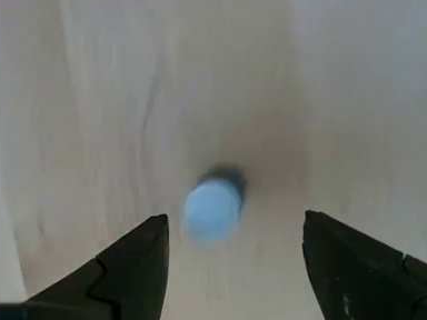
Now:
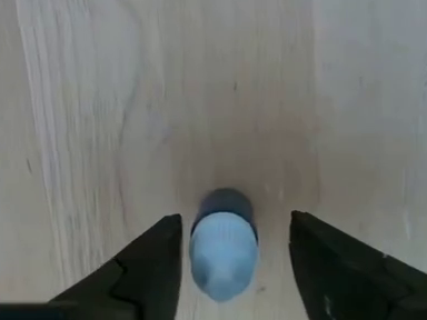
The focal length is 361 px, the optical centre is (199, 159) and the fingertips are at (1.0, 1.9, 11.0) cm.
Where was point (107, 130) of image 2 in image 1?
[134, 119]
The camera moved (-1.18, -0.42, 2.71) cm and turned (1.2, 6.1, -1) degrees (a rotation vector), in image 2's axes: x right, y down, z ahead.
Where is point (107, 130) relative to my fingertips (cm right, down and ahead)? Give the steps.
Match in image 1: (134, 119)
Lens distortion: small
With the camera's turn undone = (134, 119) rotated by (-1.2, -6.1, 1) degrees = (94, 124)
Parallax in x = 94 - 107 = -13 px
Pixels from centre = 94 - 199 = -105 px
Depth = (focal length × move right - pixels from centre × move ahead) / parallax = (361 × (-1.18) - (-105) × 2.71) / (-13) = (-425.98 - (-284.55)) / (-13) = -141.43 / (-13) = 10.9 cm
Right of the camera = (x - centre x) × depth / focal length = (107 - 199) × 10.9 / 361 = -2.8 cm
Down from the camera = (y - centre y) × depth / focal length = (130 - 159) × 10.9 / 361 = -0.9 cm
From the fingertips = (right, down, depth) - fingertips = (-2.8, -0.9, 10.9) - (1.0, 1.9, 11.0) = (-3.8, -2.8, -0.1) cm
Between the fingers? no
